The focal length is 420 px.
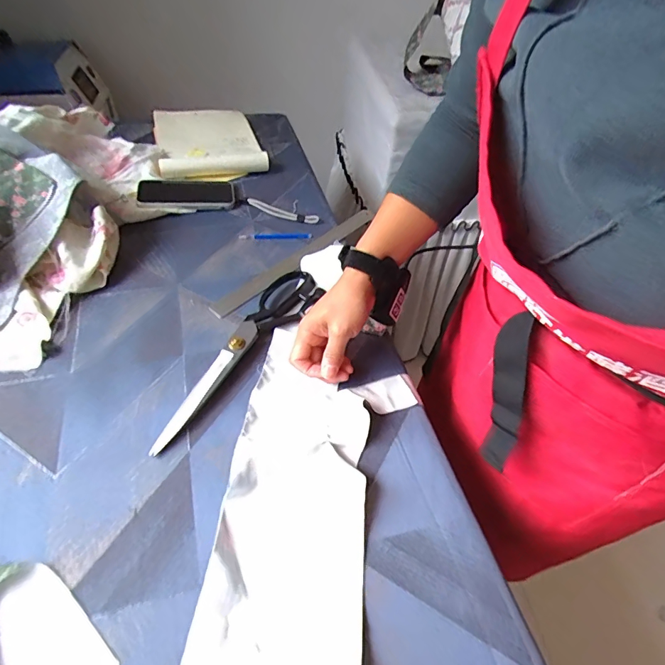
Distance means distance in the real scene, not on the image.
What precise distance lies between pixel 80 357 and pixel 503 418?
471mm

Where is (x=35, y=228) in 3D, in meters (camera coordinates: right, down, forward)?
(-0.386, -0.135, 0.547)

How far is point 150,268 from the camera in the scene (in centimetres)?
59.6

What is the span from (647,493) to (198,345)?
0.482 metres

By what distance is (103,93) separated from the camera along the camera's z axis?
1.206 metres

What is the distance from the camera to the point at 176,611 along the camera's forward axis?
1.113 ft

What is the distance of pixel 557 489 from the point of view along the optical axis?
17.46 inches

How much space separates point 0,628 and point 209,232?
509mm

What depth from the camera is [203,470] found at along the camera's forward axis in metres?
0.420

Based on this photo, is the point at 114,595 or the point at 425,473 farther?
the point at 425,473

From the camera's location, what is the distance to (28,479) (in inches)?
15.79

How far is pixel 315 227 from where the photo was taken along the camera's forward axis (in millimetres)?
682

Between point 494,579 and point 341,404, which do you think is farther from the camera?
point 341,404

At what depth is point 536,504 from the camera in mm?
475

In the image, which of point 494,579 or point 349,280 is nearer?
point 494,579

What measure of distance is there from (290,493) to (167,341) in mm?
246

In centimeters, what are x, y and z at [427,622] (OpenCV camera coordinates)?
(7.8, 23.9, 34.9)

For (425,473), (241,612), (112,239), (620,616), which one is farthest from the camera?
(620,616)

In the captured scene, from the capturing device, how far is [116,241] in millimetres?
599

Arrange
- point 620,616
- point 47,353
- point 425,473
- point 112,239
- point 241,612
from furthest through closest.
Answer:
point 620,616 → point 112,239 → point 47,353 → point 425,473 → point 241,612

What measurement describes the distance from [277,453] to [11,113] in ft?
2.134

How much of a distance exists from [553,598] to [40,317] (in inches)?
52.97

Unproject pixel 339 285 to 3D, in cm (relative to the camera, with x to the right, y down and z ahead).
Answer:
(0.7, -5.2, 46.5)
